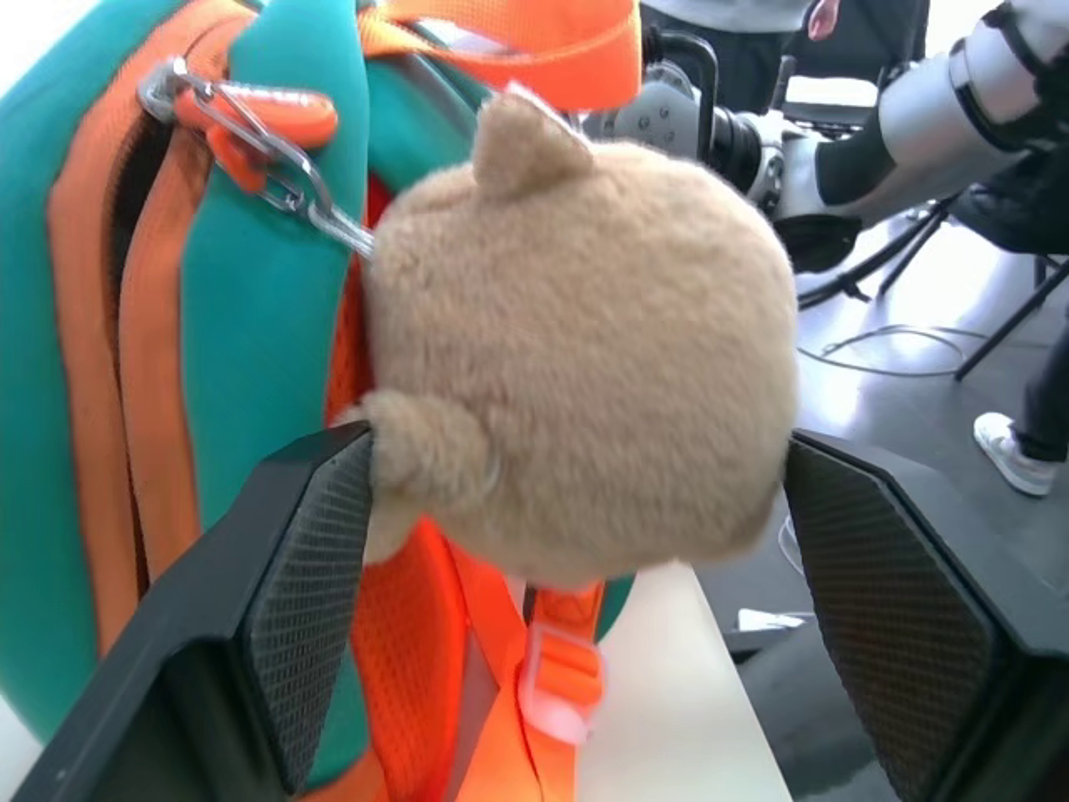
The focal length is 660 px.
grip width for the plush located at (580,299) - 66 millimeters
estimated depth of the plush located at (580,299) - 94 millimeters
